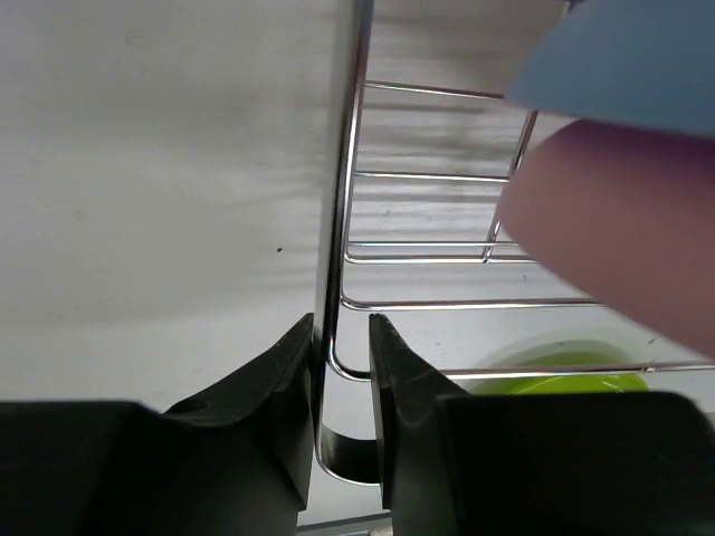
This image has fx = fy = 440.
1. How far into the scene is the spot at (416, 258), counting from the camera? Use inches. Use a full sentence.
Measured from the camera, the spot at (416, 258) is 8.5 in away.
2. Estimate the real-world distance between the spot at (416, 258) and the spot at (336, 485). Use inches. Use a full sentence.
The distance of the spot at (416, 258) from the spot at (336, 485) is about 9.2 in.
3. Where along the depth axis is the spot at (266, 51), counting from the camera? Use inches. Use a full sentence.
The spot at (266, 51) has a depth from the camera of 5.9 in.
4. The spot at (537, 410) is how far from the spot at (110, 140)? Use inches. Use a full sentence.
As the crow flies, the spot at (110, 140) to the spot at (537, 410) is 7.0 in.
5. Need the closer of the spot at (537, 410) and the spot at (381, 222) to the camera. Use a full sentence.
Comparing the spot at (537, 410) with the spot at (381, 222), the nearer to the camera is the spot at (537, 410).
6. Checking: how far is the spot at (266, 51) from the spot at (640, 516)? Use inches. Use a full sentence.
The Euclidean distance from the spot at (266, 51) to the spot at (640, 516) measures 6.4 in.
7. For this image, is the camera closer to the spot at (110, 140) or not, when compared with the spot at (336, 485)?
Yes
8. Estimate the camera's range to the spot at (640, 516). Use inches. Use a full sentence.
The spot at (640, 516) lies at roughly 1.1 in from the camera.
